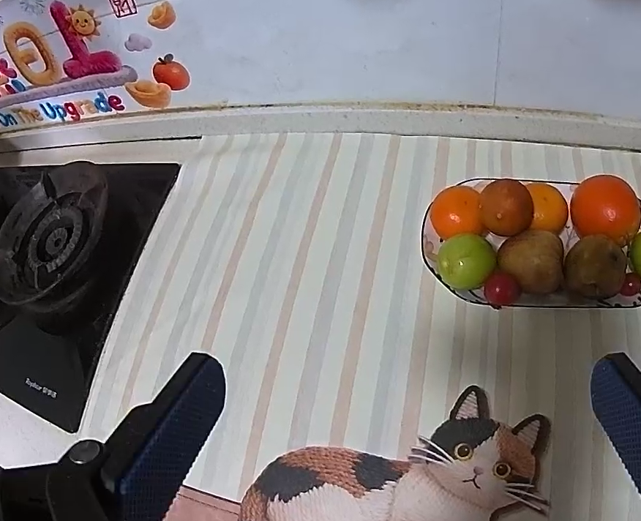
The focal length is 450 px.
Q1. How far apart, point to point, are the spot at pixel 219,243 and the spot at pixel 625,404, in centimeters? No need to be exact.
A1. 50 cm

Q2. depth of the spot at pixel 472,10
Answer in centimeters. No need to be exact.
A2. 40 cm

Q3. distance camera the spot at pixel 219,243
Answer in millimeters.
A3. 541 mm

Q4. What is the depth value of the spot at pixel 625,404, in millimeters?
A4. 84 mm

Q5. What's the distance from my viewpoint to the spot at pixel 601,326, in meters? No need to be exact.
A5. 0.38 m

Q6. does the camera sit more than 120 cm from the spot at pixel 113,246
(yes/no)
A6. no

